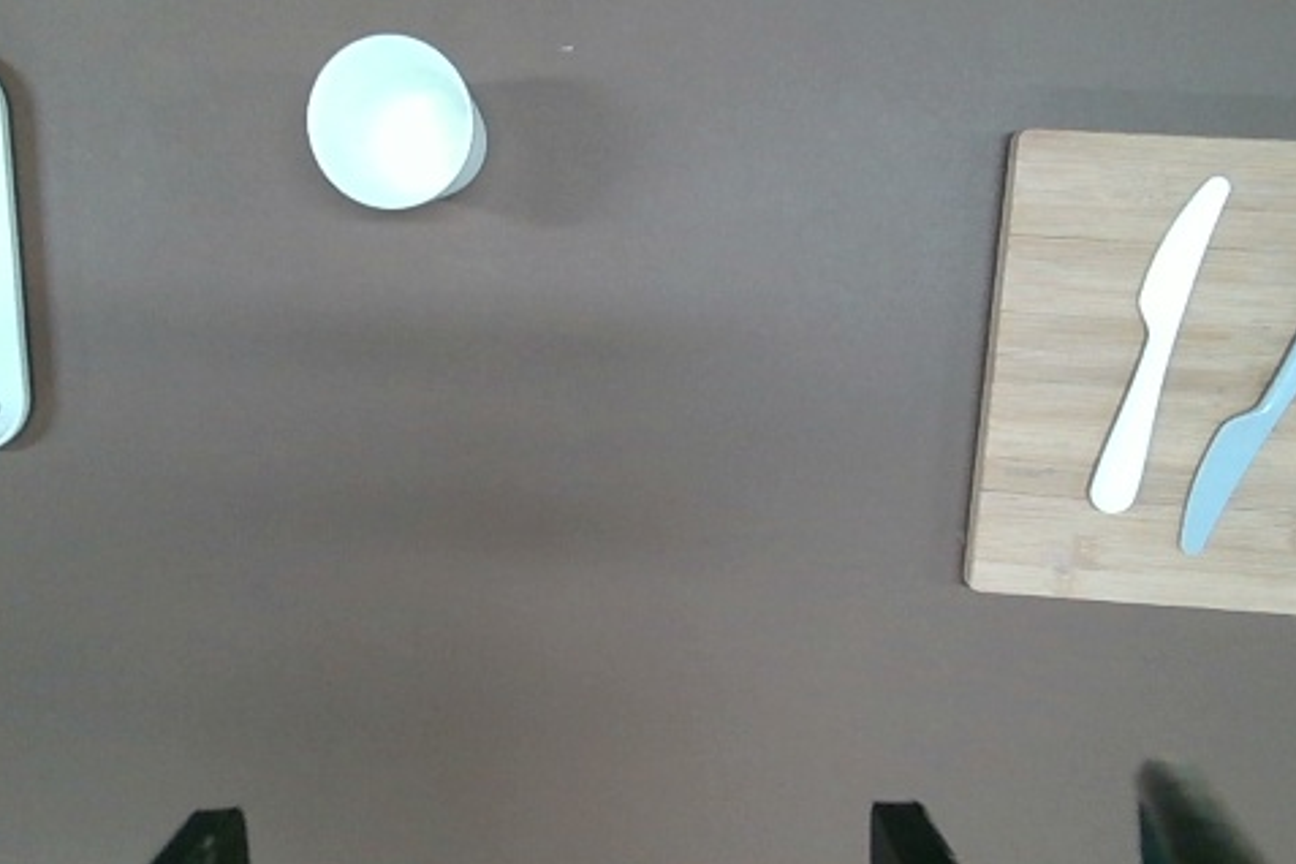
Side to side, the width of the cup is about 7.7 cm.
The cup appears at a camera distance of 49.7 cm.
